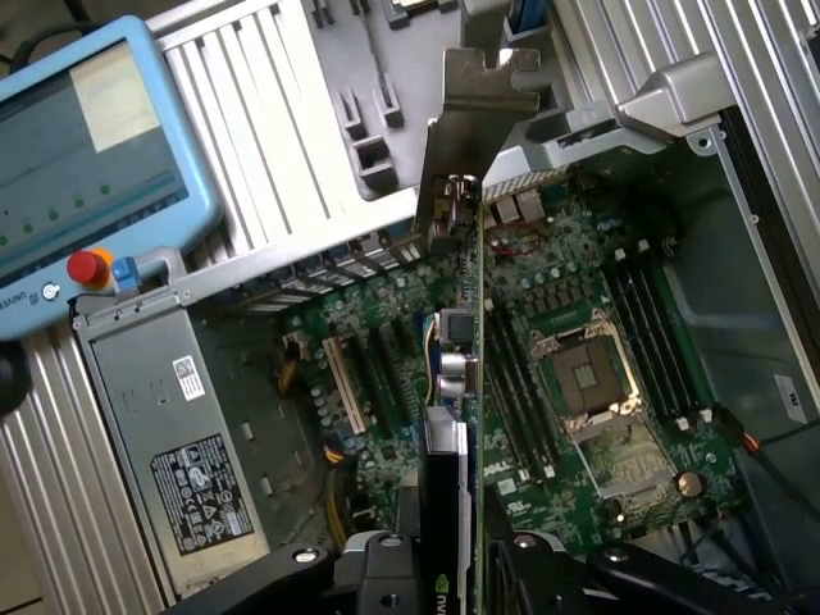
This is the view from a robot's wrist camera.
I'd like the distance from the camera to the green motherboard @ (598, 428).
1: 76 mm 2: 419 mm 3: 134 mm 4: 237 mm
2

